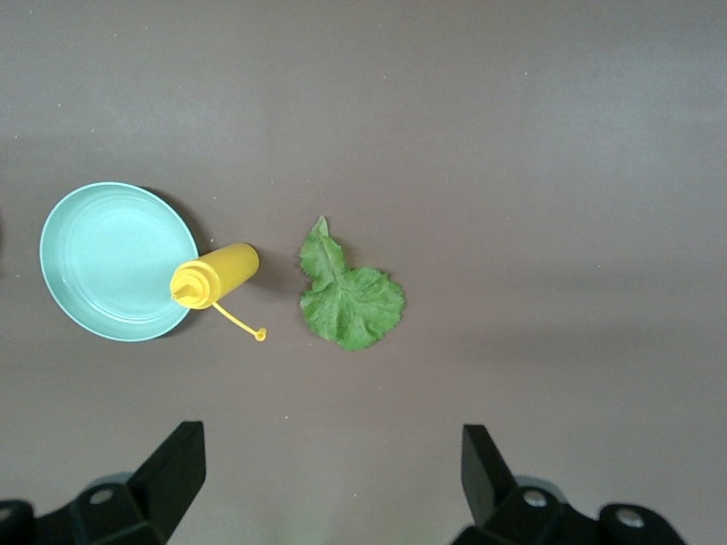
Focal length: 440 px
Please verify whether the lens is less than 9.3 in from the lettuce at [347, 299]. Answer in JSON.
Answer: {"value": false}
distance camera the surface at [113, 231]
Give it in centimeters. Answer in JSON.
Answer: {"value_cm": 54.4}
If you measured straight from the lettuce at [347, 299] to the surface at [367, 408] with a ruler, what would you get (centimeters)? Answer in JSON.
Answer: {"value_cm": 15.6}
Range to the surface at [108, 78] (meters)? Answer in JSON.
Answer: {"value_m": 0.510}
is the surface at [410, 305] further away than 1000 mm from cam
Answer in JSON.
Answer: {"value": false}
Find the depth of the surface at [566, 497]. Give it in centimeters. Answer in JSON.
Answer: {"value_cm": 60.8}
